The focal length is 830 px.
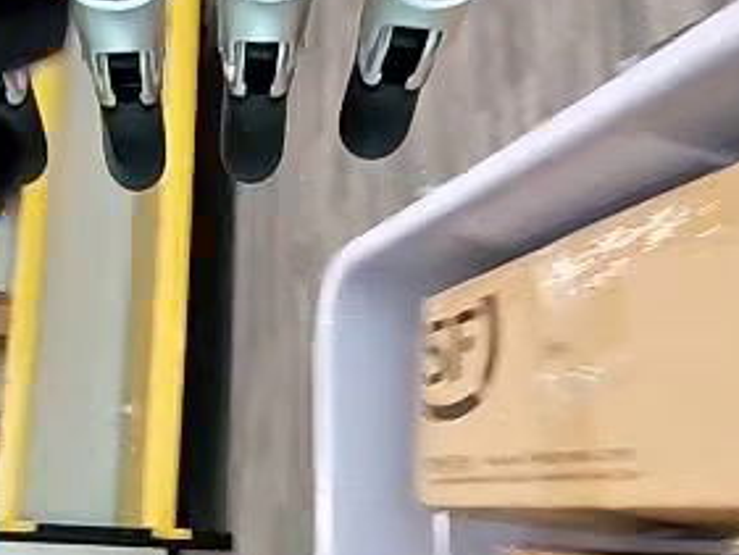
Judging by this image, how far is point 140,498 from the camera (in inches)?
60.88

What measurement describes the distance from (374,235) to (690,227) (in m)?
0.164

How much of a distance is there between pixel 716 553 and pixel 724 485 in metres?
0.081

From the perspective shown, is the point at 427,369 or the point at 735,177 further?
the point at 427,369

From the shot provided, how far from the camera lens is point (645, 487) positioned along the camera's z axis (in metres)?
0.354

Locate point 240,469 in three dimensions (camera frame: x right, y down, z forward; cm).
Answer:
(-23.8, 36.1, 153.9)

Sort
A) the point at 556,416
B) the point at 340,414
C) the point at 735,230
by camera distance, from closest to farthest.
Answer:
the point at 735,230 → the point at 556,416 → the point at 340,414

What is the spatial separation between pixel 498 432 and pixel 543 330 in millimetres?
57

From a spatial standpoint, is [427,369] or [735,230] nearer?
[735,230]

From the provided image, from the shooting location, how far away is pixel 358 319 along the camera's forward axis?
0.486 meters

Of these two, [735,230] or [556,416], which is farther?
[556,416]

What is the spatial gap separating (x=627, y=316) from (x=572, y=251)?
0.139ft

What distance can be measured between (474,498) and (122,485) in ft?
4.438

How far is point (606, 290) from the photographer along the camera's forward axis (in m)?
0.382

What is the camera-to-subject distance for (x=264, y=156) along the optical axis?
17.6cm

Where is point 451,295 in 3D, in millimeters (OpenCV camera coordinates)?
(42, 10, 475)

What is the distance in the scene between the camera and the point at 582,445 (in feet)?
1.258

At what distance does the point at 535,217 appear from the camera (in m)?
0.399

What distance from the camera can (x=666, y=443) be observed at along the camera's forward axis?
0.349m

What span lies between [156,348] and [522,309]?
4.205ft

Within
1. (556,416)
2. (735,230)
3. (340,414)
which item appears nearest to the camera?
(735,230)

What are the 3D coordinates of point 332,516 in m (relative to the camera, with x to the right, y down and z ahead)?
(-0.020, 0.131, 0.459)

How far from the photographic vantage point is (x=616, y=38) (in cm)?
92.1
